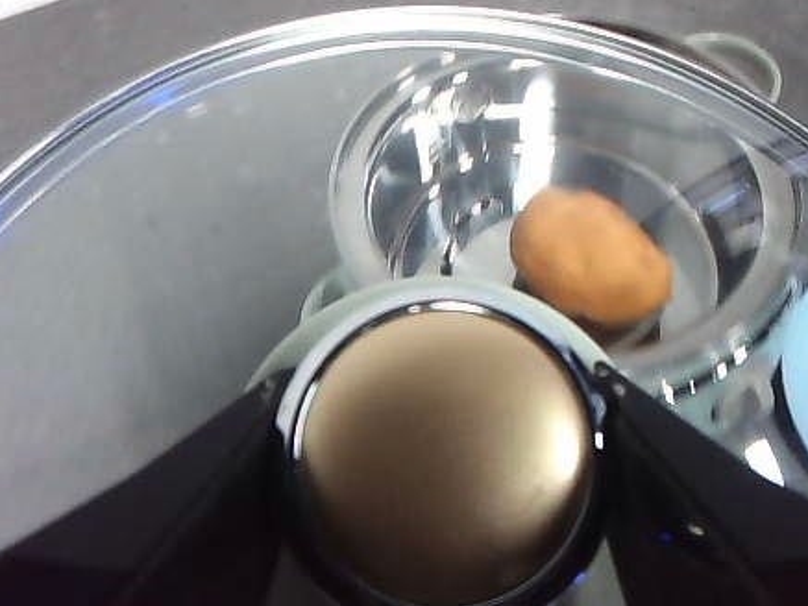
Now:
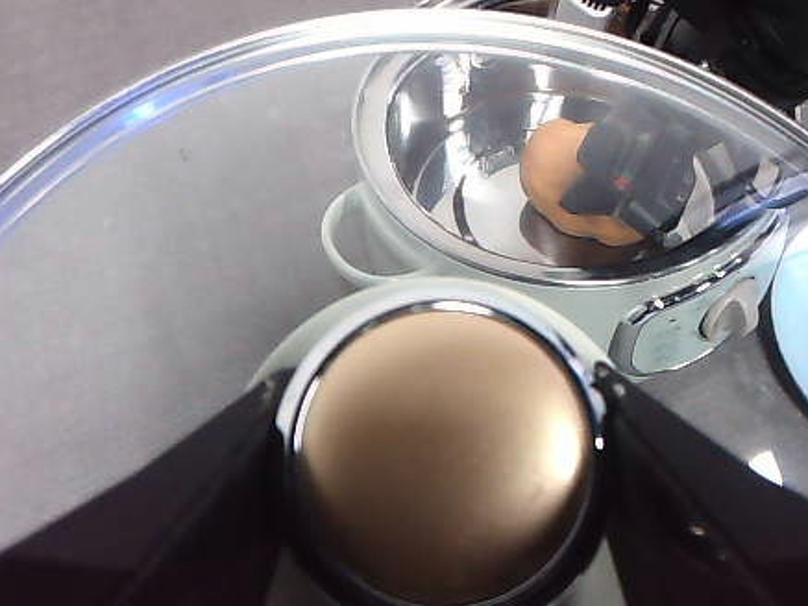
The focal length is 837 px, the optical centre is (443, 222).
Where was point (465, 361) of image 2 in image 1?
moved
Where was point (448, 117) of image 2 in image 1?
[429, 181]
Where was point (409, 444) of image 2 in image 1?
moved
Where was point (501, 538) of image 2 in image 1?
moved
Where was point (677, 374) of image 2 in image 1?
hidden
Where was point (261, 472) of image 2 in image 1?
on the gripper
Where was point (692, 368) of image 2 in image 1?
hidden
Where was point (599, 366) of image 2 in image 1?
on the gripper
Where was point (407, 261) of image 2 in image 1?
hidden
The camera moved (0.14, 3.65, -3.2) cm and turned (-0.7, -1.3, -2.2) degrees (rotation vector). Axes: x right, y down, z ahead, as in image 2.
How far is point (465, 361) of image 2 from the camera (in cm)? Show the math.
In image 1: it moved, so can't triangulate
Depth by eye ≈ 10.7 cm
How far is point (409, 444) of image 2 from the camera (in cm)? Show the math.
In image 1: it moved, so can't triangulate
Depth by eye ≈ 10.3 cm
